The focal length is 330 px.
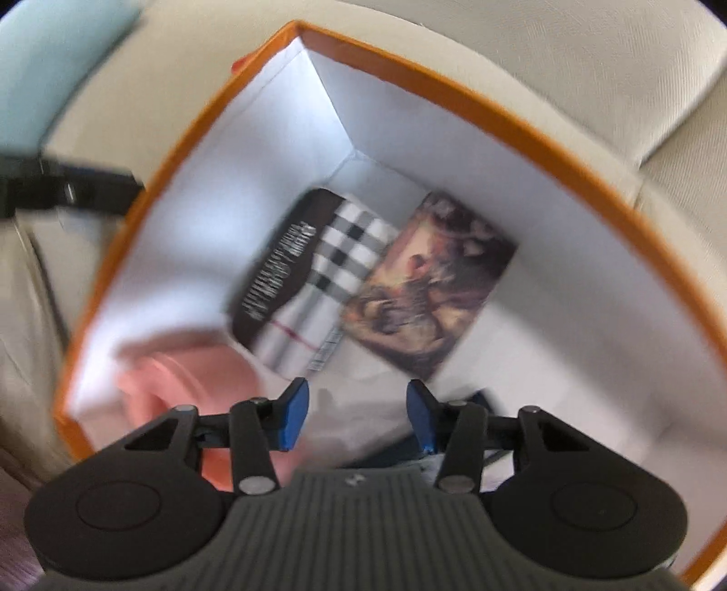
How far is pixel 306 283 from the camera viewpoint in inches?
7.00

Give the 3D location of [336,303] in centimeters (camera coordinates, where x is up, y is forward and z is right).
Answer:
(0.2, 17.6, -1.2)

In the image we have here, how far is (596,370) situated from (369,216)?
6.47 inches

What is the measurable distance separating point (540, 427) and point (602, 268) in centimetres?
7.5

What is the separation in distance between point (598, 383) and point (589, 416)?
2.1cm

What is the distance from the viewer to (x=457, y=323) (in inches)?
6.35

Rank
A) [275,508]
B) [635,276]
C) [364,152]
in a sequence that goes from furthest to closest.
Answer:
[364,152], [635,276], [275,508]

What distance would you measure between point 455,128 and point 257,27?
27.2 centimetres

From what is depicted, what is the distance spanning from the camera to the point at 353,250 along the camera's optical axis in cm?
17.6

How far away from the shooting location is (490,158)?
0.350 feet

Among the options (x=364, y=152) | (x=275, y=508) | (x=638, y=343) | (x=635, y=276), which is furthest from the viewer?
(x=364, y=152)

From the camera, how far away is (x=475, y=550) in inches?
1.51

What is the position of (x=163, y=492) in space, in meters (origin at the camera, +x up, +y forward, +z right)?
(-0.034, 0.048, -0.036)

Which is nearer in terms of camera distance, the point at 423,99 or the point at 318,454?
the point at 423,99

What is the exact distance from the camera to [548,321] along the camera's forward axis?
17.7 cm

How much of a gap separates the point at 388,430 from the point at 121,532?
0.149 meters

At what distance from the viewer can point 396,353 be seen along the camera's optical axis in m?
0.165

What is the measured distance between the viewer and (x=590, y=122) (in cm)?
14.9

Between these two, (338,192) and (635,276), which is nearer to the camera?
(635,276)

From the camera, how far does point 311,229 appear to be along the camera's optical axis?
0.587ft

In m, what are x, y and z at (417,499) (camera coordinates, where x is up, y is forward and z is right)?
(-0.033, 0.052, 0.010)

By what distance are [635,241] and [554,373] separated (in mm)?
117
